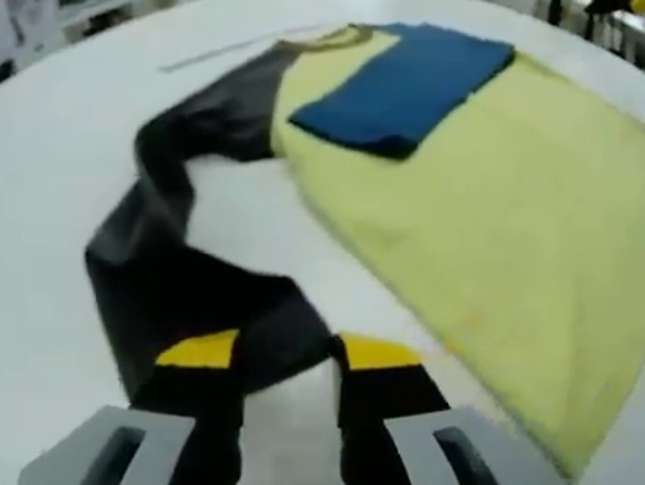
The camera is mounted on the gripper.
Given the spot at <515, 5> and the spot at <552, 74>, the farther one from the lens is the spot at <515, 5>.
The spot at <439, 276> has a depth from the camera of 14.3 centimeters.
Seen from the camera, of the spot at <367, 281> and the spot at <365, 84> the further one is the spot at <365, 84>.
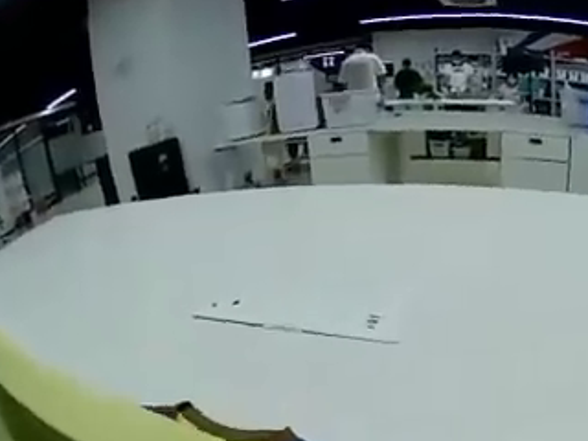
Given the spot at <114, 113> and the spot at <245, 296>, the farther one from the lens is the spot at <114, 113>.
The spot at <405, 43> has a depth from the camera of 578.1 centimeters.
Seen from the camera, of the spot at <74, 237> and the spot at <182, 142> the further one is the spot at <182, 142>.
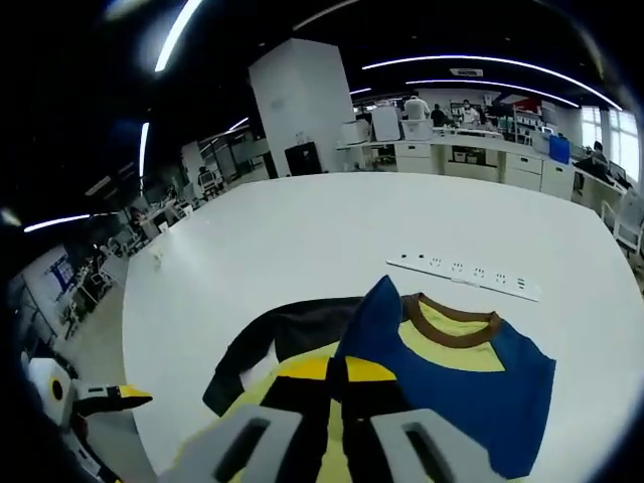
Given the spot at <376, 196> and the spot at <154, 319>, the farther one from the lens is the spot at <376, 196>.
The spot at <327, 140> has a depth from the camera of 249.4 centimeters.
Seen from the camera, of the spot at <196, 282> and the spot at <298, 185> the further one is the spot at <298, 185>.
